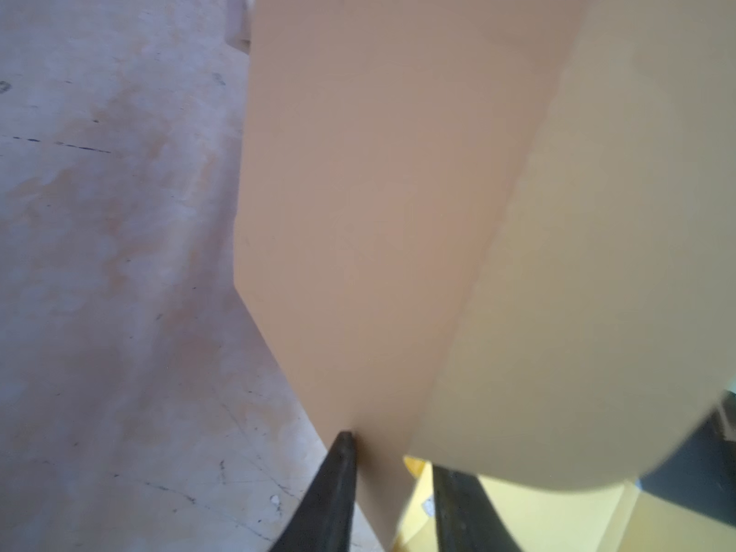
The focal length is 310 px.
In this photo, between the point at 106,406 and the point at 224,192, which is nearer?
the point at 106,406

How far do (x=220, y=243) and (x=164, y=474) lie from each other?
0.18 metres

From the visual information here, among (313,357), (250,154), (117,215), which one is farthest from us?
(117,215)

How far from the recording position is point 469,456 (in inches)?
2.48

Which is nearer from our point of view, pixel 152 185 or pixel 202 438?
pixel 202 438

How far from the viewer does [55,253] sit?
0.28m

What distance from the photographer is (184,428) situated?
10.06 inches

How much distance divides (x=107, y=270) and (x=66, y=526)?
17.2 cm

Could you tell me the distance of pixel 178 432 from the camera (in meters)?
0.25

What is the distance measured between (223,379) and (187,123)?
0.896ft

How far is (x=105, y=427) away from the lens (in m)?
0.24

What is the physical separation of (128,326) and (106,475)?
101mm

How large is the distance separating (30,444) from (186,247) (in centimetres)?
16.4

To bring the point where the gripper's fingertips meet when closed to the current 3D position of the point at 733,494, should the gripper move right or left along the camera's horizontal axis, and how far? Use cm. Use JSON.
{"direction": "right", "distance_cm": 38.3}

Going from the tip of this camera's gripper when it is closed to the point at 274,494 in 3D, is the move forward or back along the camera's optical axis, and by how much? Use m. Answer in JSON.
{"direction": "forward", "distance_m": 0.157}

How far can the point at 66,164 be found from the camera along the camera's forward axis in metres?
0.32

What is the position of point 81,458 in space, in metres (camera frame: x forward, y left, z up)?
(0.236, 0.197, -0.118)

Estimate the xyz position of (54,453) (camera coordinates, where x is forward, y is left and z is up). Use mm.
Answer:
(234, 213, -113)

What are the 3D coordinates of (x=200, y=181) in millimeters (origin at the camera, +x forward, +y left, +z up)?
(344, 174, 94)

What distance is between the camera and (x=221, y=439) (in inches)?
10.14

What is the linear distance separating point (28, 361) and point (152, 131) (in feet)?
0.75

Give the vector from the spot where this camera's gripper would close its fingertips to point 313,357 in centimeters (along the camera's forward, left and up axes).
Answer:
(2.0, 2.7, 2.3)

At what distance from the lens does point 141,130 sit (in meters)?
0.35

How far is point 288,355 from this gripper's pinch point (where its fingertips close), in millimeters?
60

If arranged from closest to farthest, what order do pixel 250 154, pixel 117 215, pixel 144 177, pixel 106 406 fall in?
1. pixel 250 154
2. pixel 106 406
3. pixel 117 215
4. pixel 144 177

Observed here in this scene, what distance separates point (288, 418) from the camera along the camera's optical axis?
0.27 metres
